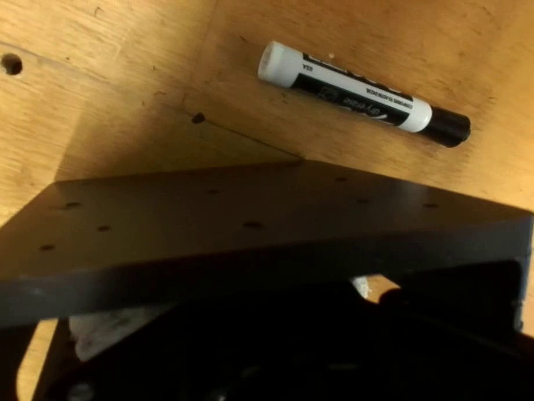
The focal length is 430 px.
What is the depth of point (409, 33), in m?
0.23
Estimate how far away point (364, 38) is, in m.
0.22
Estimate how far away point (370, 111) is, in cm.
21.4
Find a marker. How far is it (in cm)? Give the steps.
Location: (290, 68)
Opposite edges: (359, 112), (371, 80)
Size in the image = √((371 - 359)² + (112 - 80)²) = 34 px
Physical size ≈ 1.6 cm
Distance from the camera = focal length × physical size / size in the image = 430 × 1.6 / 34 = 20.2 cm
